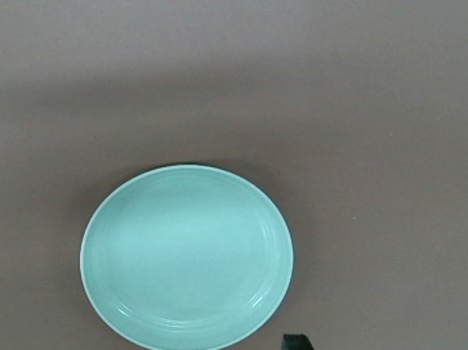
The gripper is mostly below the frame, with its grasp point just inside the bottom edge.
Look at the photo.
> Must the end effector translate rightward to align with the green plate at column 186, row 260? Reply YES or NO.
YES
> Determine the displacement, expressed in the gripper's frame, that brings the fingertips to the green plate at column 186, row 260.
right by 2.9 centimetres, then down by 6.6 centimetres, then forward by 31.6 centimetres
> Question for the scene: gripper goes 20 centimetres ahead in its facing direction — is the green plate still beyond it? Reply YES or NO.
YES
